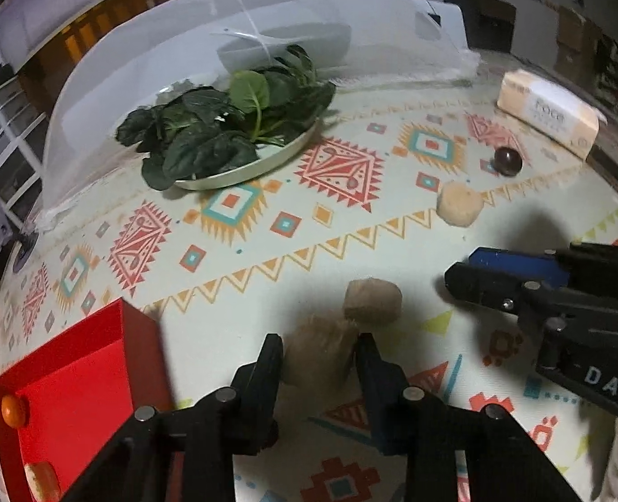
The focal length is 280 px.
(1) Need the farther of the spot at x=253, y=188 and the tan fuzzy fruit located at x=317, y=356 from the camera.
A: the tan fuzzy fruit located at x=317, y=356 B: the spot at x=253, y=188
Solution: B
(2) How far do you reckon the spot at x=273, y=388 is from the tan fuzzy fruit located at x=317, y=356? [centimetres]
Solution: 2.2 centimeters
(3) farther from camera: the spot at x=339, y=46 or the spot at x=281, y=283?
A: the spot at x=281, y=283 B: the spot at x=339, y=46
Solution: B
(4) Judging by depth only, is the spot at x=472, y=159 nearer to the viewer than the spot at x=218, y=303?
A: No B: Yes
Solution: A
(5) Depth reading at the spot at x=273, y=388?
A: 8.8 centimeters B: 3.8 centimeters C: 5.8 centimeters
Solution: A
(6) What is the depth value of the spot at x=216, y=63?
A: 23.7 centimeters B: 73.2 centimeters C: 34.5 centimeters D: 50.3 centimeters
Solution: C
